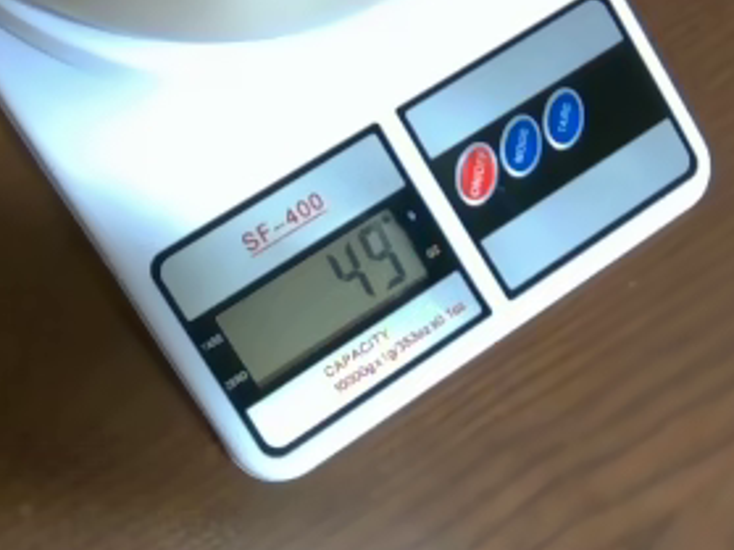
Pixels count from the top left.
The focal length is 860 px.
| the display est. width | 0.02 metres. |
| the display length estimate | 0.05 metres. |
